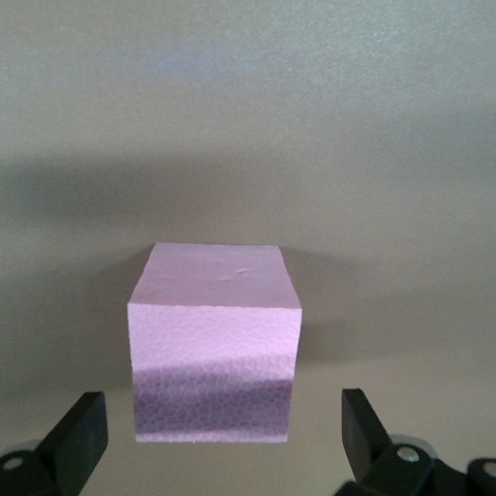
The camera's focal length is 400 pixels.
Question: How much is the width of the loose pink block in millimetres?
Answer: 57

Question: Please estimate the real-world length of the loose pink block, taking its longest visible dimension. Measure in millimetres.
Answer: 81

